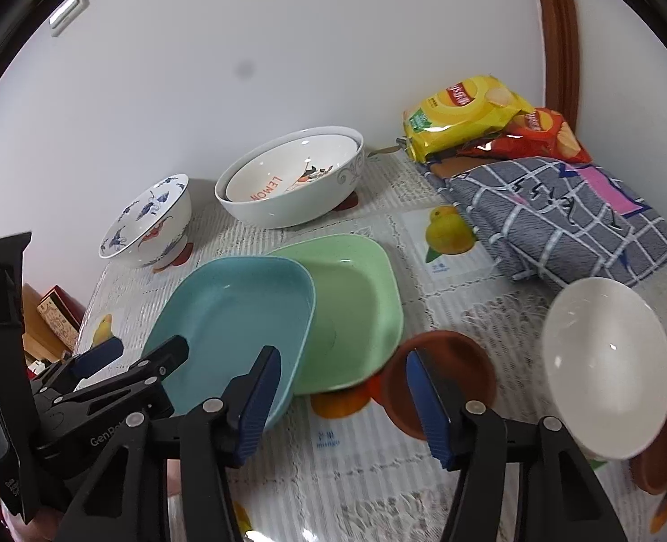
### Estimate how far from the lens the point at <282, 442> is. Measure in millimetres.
172 millimeters

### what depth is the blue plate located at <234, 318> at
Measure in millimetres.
215 millimeters

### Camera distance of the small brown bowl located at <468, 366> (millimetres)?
153 millimeters

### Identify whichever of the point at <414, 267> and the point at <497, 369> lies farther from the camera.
the point at <414, 267>

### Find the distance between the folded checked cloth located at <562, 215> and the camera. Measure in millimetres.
204 millimeters

